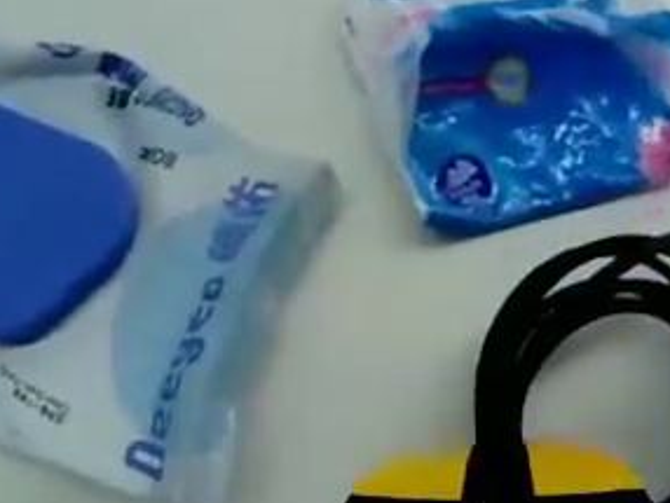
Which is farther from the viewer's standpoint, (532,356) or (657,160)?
(657,160)

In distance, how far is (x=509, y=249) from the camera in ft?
0.50

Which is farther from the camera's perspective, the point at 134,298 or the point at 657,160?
the point at 657,160

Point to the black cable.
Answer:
(617, 335)

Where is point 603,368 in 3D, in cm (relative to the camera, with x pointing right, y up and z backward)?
(8.5, -3.9, -14.0)

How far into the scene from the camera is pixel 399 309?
145 millimetres

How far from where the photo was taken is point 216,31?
6.96 inches

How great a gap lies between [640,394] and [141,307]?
15.9cm

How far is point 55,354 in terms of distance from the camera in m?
0.13

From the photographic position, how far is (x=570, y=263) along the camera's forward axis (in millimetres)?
137

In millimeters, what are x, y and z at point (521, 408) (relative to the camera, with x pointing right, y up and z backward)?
(50, -45, -127)

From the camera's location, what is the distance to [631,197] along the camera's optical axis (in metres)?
0.16

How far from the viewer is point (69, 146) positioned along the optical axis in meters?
0.15

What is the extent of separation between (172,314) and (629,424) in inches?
5.68

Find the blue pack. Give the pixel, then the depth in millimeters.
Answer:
(532, 104), 162 millimeters

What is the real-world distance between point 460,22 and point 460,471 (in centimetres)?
12.9

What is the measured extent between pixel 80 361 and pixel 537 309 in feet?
0.44

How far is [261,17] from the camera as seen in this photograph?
18.0 cm

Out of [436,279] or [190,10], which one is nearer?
[436,279]
